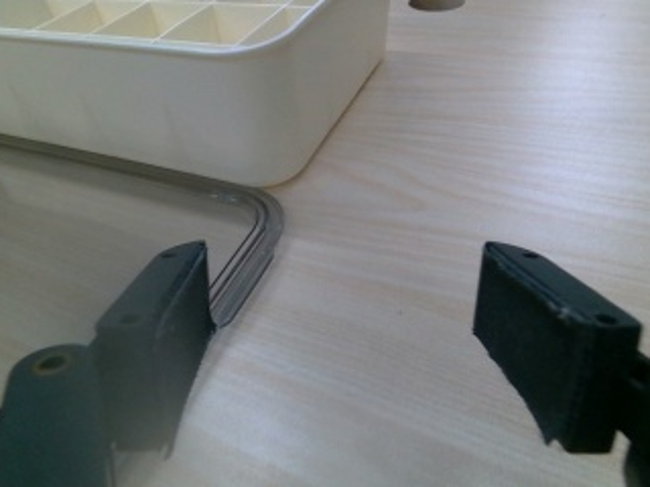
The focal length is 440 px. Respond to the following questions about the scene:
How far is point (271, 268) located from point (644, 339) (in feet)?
0.46

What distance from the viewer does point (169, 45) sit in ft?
0.58

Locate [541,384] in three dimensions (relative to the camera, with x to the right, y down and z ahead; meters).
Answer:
(0.038, 0.025, 0.080)

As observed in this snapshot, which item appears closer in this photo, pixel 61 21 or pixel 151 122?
pixel 151 122

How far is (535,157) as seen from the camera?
234 mm

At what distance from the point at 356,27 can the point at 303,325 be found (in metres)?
0.18

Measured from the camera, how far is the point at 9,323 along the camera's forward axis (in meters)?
0.18

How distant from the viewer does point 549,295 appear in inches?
3.03

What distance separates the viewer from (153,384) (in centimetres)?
6.5

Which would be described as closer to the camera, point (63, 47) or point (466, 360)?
point (466, 360)

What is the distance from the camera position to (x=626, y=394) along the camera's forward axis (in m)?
0.07

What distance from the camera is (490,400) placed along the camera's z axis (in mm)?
145

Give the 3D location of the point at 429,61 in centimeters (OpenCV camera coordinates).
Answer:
(7.5, -13.0, 32.0)

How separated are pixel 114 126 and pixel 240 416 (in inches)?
6.66

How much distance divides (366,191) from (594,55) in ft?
0.67

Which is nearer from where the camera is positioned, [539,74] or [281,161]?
[281,161]

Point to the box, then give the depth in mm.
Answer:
(179, 100), 197 mm

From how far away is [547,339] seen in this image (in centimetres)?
7.7
